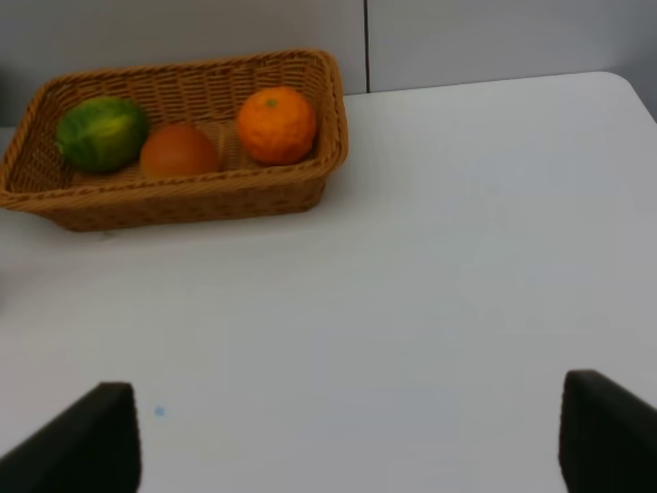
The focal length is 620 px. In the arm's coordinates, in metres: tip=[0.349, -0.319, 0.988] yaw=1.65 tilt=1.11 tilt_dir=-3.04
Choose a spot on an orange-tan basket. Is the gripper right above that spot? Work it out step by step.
Orange-tan basket: pixel (185, 199)
Where the gripper would land: below the picture
Gap right in the picture ≈ -0.137 m
Gap up in the picture ≈ 0.326 m
Picture right, in the arm's axes = (cos(yaw), sin(yaw)) = (cos(1.65), sin(1.65)) = (-0.079, 0.997)
Picture up, in the arm's axes = (-sin(yaw), cos(yaw)) = (-0.997, -0.079)
Move = gap right · picture right + gap up · picture up = -0.137 · (-0.079, 0.997) + 0.326 · (-0.997, -0.079) = (-0.314, -0.162) m
New position = tip + move = (0.349, -0.319) + (-0.314, -0.162) = (0.035, -0.481) m
Length of the move = √((-0.314)² + (-0.162)²) = 0.353 m
Lined up (within 0.02 m)? 0.353 ≥ 0.02, so no
